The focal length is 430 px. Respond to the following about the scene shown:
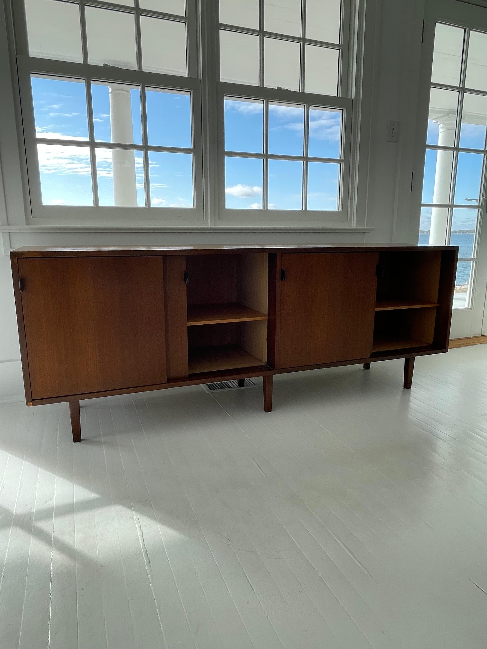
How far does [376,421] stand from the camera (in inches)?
79.8

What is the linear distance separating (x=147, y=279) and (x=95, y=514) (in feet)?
2.87

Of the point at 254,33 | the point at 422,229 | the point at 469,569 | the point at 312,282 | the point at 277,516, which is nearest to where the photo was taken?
the point at 469,569

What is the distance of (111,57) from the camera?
7.09 ft

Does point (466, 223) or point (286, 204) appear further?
point (466, 223)

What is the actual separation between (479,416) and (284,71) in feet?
7.20

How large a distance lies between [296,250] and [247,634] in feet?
4.73

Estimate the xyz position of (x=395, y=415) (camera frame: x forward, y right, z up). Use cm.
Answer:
(210, 75, -45)

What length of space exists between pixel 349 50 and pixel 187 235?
5.14 feet

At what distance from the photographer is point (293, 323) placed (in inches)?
79.7

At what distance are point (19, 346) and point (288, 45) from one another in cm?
226

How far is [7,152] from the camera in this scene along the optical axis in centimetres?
202

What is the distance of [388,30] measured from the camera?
2.67 m

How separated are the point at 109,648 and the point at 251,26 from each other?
9.25ft

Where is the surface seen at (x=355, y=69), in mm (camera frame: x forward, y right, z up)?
(2637, 695, 1580)

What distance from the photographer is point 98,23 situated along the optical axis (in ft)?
6.96

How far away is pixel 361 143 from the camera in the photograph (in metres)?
2.73

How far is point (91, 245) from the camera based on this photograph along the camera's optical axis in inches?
85.7

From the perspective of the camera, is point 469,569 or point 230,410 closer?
point 469,569

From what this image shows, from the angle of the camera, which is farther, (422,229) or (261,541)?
(422,229)

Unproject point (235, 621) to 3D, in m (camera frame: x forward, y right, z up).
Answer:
(0.98, -0.02, -0.68)

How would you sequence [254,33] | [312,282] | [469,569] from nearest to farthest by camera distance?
[469,569], [312,282], [254,33]

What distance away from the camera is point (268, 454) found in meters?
1.72
